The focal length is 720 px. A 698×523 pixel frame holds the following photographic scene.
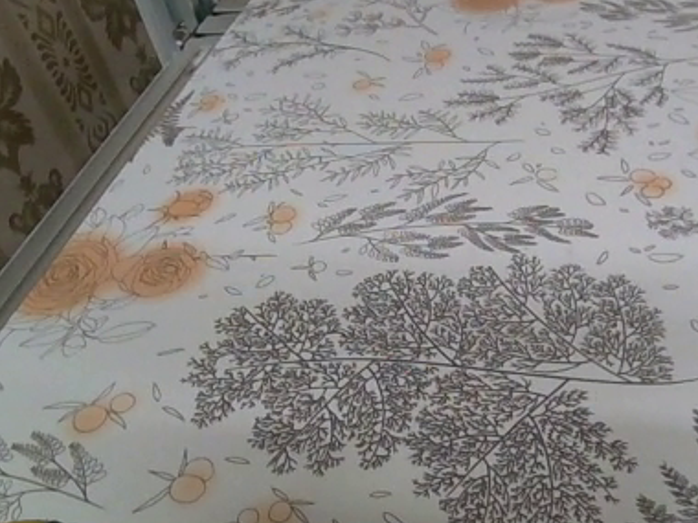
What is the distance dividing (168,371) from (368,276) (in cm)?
7.7

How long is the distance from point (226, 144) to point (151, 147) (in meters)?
0.04

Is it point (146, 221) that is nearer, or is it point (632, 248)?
point (632, 248)

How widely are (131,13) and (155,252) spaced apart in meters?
0.25

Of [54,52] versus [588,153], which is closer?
[588,153]

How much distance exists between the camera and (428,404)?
21.6cm

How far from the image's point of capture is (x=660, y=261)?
239 millimetres

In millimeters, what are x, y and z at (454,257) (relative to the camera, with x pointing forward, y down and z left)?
(259, -1, -39)

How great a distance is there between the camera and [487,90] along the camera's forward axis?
1.095 ft

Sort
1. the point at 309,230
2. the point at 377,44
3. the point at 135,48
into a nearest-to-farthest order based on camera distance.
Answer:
the point at 309,230, the point at 377,44, the point at 135,48

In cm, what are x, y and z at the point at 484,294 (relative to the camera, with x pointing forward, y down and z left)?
(24.4, 1.1, -4.7)

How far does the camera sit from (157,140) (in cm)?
35.6

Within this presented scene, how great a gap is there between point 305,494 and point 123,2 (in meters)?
0.38

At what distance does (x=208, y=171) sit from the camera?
1.082 ft

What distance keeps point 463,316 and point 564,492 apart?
0.07 meters

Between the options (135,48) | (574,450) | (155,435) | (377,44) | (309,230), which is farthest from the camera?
(135,48)

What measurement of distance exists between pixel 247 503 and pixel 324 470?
0.02 metres

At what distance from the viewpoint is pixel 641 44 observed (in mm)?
338

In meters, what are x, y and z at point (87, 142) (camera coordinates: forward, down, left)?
(0.448, -0.072, 0.157)

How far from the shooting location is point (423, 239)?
0.27 metres

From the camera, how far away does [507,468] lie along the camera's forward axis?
19.6 cm

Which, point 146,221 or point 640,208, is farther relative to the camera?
point 146,221

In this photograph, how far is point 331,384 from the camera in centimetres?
22.9
